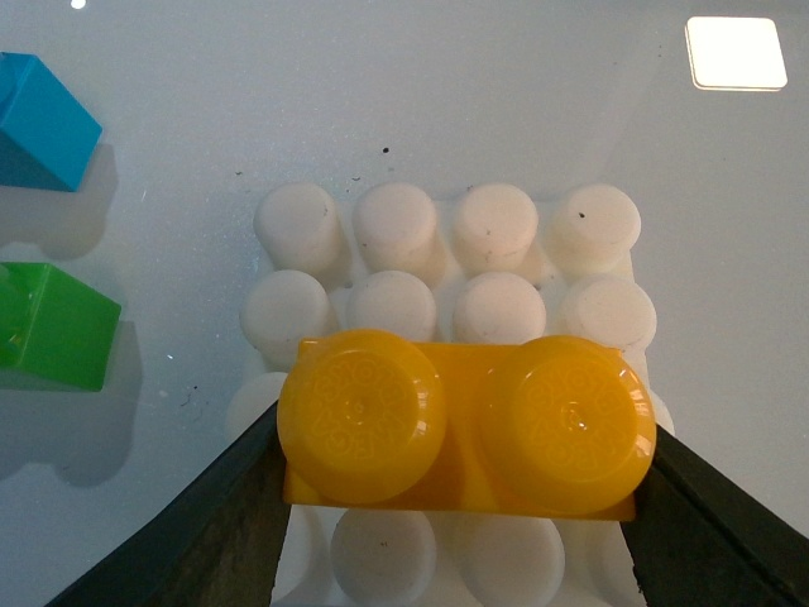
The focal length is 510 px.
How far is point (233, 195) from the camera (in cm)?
19.4
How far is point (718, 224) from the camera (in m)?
0.182
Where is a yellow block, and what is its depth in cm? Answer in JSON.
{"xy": [462, 424], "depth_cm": 8.4}
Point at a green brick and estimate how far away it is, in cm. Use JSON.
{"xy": [51, 326], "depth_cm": 14.1}
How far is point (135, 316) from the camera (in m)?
0.178
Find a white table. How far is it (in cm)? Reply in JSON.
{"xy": [417, 89], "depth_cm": 20.9}
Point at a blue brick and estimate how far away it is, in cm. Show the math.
Location: (44, 120)
Edge pixels: (51, 71), (51, 190)
Span in the image = 190 - 71 = 119 px
Physical span ≈ 4.2 cm
Distance = focal length * physical span / span in the image = 510 * 4.2 / 119 = 18.0 cm
